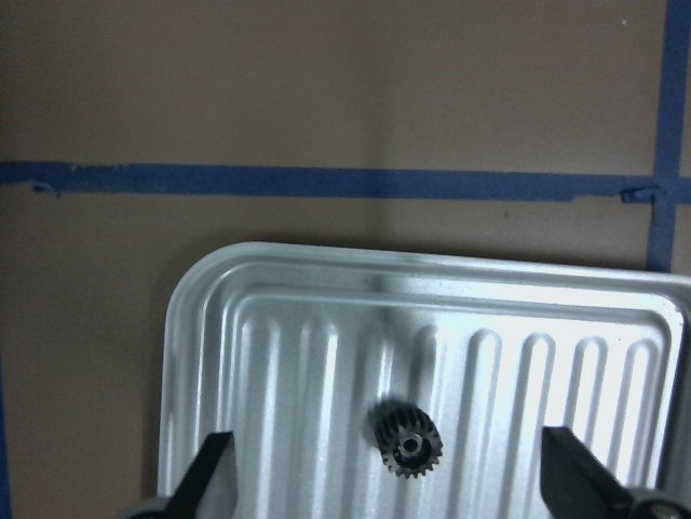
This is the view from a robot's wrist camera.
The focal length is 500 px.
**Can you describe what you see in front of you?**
I see a ribbed, silver metal tray with a small dark gear resting on it. The tray sits on a brownish surface marked with strips of blue tape. My dark gripper fingers are visible at the lower left and right of the view.

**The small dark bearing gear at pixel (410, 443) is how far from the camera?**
175 millimetres

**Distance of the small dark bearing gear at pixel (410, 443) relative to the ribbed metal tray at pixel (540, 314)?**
65 millimetres

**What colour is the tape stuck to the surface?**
Blue.

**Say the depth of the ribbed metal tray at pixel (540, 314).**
178 millimetres

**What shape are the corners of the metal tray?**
Rounded.

